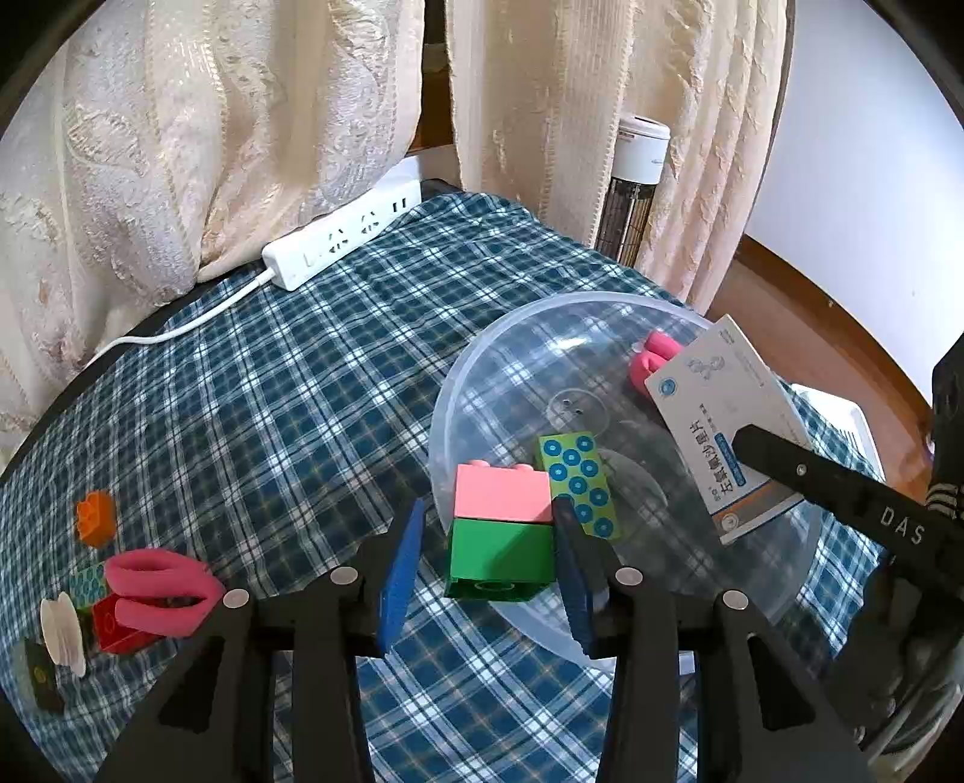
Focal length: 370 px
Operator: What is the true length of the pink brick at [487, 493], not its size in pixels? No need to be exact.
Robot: 30 millimetres
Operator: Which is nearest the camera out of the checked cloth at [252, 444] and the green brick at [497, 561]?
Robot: the green brick
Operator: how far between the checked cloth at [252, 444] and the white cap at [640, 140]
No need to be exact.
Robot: 571 millimetres
